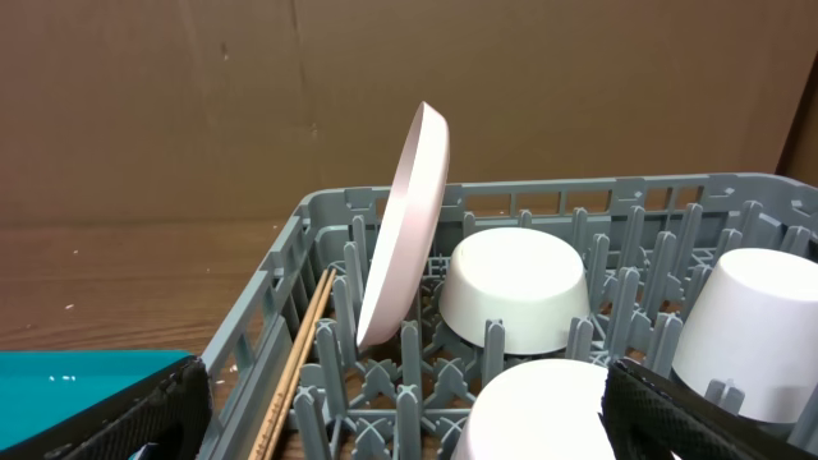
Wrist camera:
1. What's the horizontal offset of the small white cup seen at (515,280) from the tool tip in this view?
Right: 7.5 centimetres.
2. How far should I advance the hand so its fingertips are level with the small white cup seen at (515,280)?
17.5 centimetres.
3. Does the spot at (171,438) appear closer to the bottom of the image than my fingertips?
Yes.
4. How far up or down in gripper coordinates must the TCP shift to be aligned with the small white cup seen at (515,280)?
Down: 8.1 centimetres.
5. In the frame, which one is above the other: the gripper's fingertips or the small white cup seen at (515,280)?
The small white cup seen at (515,280).
